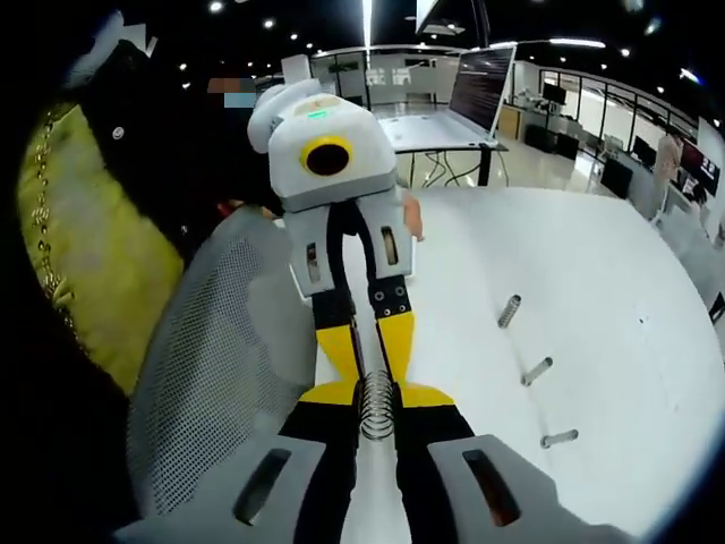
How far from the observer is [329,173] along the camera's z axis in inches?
4.85

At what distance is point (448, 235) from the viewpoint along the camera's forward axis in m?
0.434

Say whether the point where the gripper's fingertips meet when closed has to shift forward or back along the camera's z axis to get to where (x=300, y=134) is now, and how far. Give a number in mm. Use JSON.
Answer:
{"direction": "back", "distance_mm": 25}

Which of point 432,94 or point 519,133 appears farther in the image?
point 432,94

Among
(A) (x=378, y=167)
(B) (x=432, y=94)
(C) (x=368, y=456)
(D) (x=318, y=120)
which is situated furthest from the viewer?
(B) (x=432, y=94)

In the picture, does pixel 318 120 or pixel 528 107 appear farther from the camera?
pixel 528 107

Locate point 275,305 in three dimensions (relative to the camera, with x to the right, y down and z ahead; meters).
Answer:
(-0.124, 0.036, 0.290)

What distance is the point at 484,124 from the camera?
416mm

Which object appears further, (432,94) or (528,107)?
(432,94)

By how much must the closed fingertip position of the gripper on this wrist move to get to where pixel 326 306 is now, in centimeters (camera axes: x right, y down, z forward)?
(-3.1, -4.5, 1.4)

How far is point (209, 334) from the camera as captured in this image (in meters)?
0.195

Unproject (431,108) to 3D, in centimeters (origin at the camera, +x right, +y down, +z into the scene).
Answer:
(138.1, -400.2, 455.4)

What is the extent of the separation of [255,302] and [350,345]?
0.182 m

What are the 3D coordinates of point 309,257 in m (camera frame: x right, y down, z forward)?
(-0.040, -0.012, 0.150)

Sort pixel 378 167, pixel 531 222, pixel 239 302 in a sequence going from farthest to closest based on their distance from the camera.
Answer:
pixel 531 222
pixel 239 302
pixel 378 167

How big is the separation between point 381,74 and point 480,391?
6.521m

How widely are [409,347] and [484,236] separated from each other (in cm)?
37.2

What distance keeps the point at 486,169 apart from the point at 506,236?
0.348 metres

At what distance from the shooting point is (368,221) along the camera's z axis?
152 mm

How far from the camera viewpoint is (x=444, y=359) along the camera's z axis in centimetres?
27.0

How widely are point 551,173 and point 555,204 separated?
125.48 inches

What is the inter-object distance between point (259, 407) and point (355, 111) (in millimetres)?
277

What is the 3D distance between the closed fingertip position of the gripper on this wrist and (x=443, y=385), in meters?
0.157

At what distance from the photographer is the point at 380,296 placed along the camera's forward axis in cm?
14.0

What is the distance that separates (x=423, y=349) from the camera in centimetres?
28.3

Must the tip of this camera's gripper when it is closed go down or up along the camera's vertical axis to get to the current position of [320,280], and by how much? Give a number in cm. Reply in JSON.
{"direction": "up", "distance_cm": 6.0}

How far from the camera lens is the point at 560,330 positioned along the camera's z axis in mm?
267
